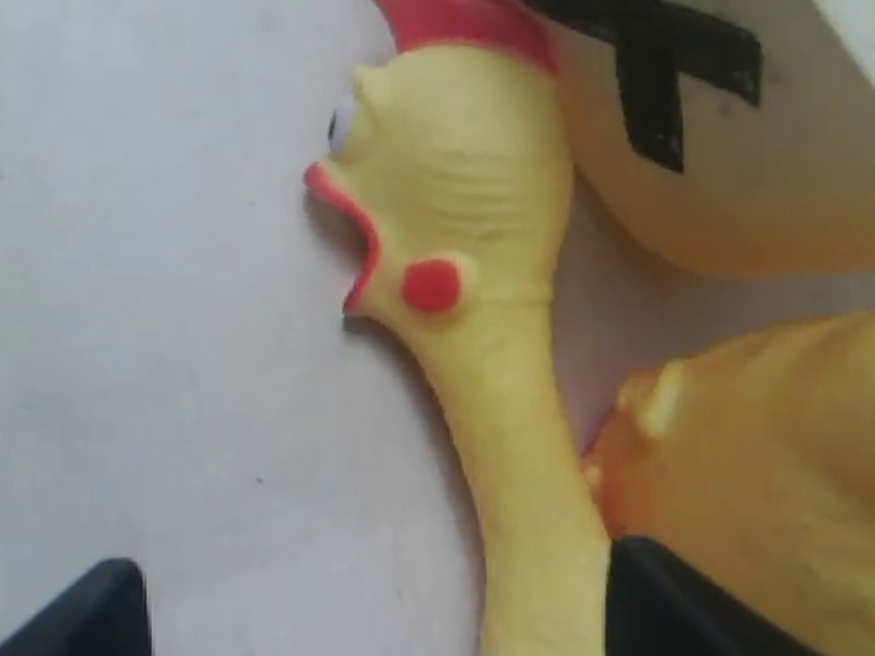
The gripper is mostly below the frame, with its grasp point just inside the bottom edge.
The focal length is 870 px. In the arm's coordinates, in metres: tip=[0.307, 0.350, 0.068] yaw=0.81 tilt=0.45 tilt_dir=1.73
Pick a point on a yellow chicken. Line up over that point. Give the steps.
Yellow chicken: at (448, 164)
Where the gripper would land: (272, 525)
Offset right in the image ≈ 0.030 m
Offset up in the image ≈ 0.077 m
Image right, in the arm's axes = (cos(yaw), sin(yaw)) = (cos(0.81), sin(0.81)) = (0.689, 0.724)
Image up, in the arm's axes = (-sin(yaw), cos(yaw)) = (-0.724, 0.689)
Move = offset right × image right + offset up × image up = 0.030 × (0.689, 0.724) + 0.077 × (-0.724, 0.689) = (-0.035, 0.075) m
New position = tip + move = (0.307, 0.350) + (-0.035, 0.075) = (0.272, 0.425) m
Length of the move = √((-0.035)² + 0.075²) = 0.083 m
Lined up before the move (within 0.02 m)? 0.083 ≥ 0.02, so no
